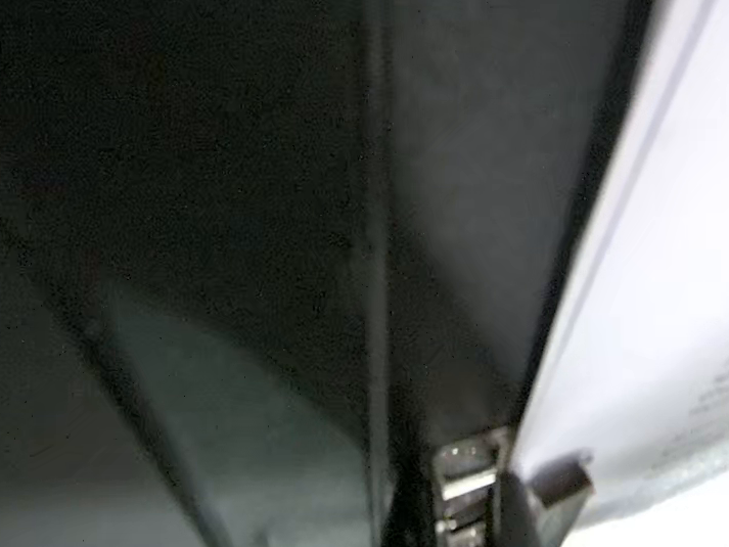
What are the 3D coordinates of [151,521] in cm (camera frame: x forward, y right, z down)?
(8.7, -2.2, 2.4)

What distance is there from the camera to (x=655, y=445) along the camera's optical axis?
12.3 centimetres

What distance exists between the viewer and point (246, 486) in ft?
0.285

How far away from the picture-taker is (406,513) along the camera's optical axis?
0.091 m

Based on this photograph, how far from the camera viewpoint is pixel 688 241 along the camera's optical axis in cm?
7.0

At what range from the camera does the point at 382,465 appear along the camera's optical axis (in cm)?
9.5

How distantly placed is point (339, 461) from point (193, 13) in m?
0.061

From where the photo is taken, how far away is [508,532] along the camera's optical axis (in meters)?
0.085

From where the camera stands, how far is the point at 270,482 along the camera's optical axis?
0.288 ft

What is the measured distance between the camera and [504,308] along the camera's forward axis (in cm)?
7.3

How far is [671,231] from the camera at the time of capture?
68 millimetres

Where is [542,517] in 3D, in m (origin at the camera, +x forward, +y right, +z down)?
(0.117, 0.030, 0.036)

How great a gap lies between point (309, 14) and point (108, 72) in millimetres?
11

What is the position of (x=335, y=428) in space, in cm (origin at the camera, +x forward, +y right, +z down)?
(8.3, -0.2, 1.5)
